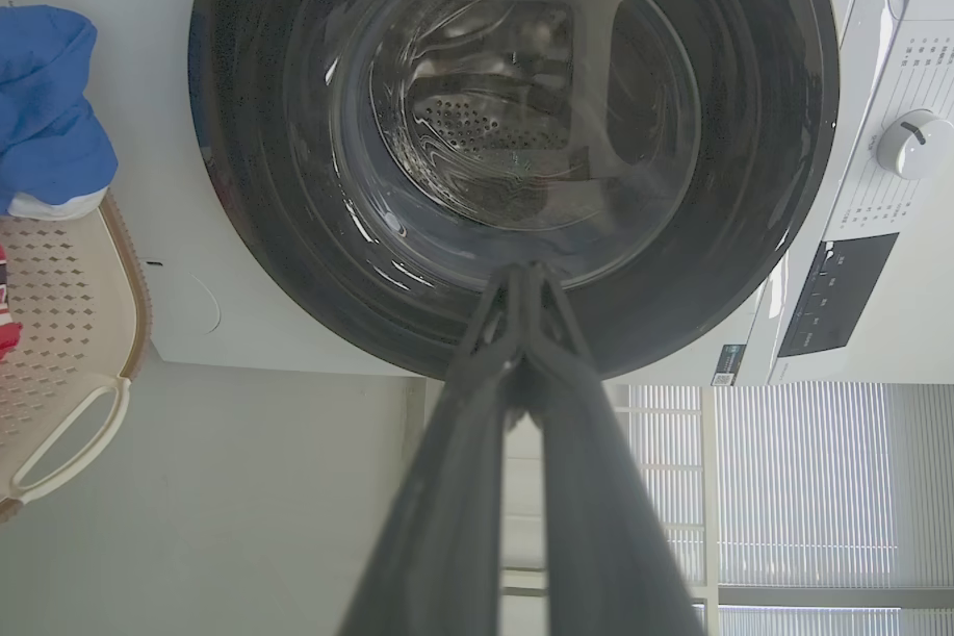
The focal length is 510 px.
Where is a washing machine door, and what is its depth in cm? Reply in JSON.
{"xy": [303, 230], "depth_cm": 44.9}
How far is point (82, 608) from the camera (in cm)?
55.0
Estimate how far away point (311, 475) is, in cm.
110.6
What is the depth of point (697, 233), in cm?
44.7
